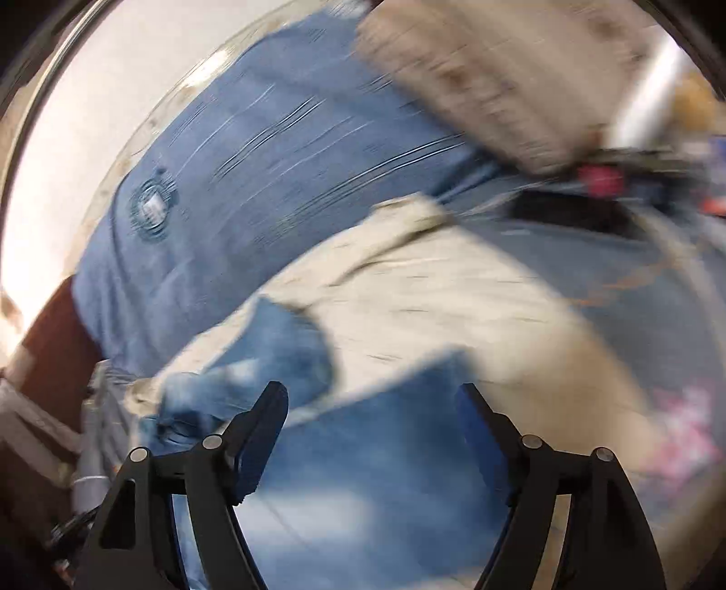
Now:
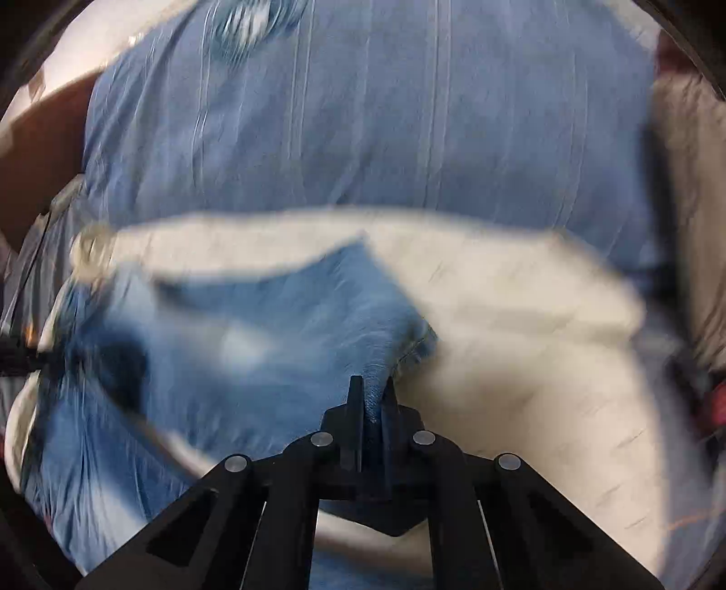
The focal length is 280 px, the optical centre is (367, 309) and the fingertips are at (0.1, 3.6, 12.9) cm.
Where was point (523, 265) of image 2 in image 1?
[348, 242]
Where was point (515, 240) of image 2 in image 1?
[349, 233]
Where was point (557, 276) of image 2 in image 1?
[377, 233]
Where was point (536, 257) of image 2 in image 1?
[361, 231]
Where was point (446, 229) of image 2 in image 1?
[312, 255]
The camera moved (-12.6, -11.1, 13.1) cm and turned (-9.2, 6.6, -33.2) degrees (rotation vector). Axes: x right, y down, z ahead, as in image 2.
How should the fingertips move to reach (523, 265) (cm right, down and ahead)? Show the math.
Same point in image 1: (348, 242)
Lens distortion: too large to triangulate
Estimated depth ≈ 21.2 cm
Right of the camera ≈ 13.4 cm
Down from the camera ≈ -3.8 cm
From the fingertips = (right, down, depth) − fingertips = (13.4, -3.8, 21.2) − (0.1, 3.6, 12.9) = (13.3, -7.4, 8.3) cm
Would the fingertips close on that exact spot? no
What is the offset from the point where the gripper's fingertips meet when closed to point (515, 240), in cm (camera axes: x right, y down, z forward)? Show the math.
Same point in image 1: (349, 233)
Lens distortion: too large to triangulate
Estimated depth ≈ 23.2 cm
Right of the camera ≈ 14.0 cm
Down from the camera ≈ -6.5 cm
From the fingertips = (right, down, depth) − fingertips = (14.0, -6.5, 23.2) − (0.1, 3.6, 12.9) = (13.9, -10.1, 10.3) cm
Would the fingertips close on that exact spot? no
